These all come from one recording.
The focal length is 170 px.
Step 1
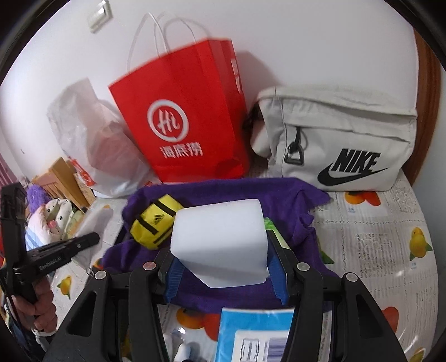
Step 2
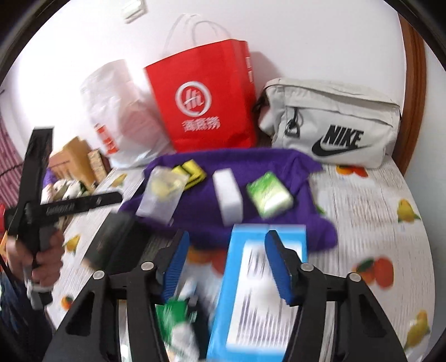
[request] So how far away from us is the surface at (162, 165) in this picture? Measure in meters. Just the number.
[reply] 0.410
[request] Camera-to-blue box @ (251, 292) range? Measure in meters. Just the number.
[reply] 0.142
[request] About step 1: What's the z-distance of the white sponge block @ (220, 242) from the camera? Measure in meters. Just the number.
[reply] 0.088
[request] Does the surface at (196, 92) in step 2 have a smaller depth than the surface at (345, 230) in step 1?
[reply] No.
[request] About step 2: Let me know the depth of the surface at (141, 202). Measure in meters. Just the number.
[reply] 0.311
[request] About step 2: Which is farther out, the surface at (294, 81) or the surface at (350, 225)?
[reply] surface at (294, 81)
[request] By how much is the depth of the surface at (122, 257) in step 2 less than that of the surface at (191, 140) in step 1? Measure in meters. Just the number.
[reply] 0.084
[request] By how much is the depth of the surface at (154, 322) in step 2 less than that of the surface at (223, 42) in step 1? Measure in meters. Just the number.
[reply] 0.162
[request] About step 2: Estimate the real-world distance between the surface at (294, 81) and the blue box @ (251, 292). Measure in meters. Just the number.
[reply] 0.355
